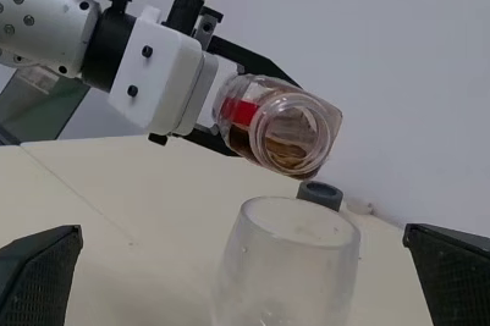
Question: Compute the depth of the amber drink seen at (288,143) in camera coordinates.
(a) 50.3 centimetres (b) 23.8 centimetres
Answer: b

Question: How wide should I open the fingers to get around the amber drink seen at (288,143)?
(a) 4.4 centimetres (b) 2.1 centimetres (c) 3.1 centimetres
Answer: a

